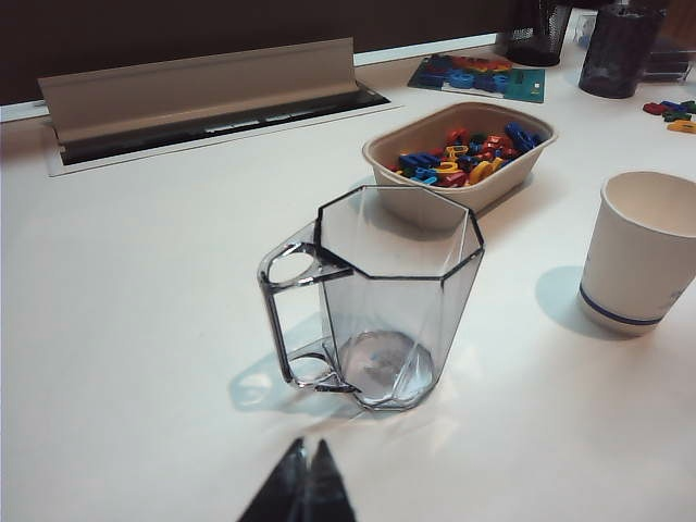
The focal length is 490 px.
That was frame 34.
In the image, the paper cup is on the right.
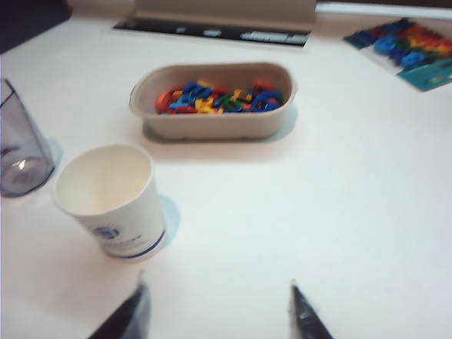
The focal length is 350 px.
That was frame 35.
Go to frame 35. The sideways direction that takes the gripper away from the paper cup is right.
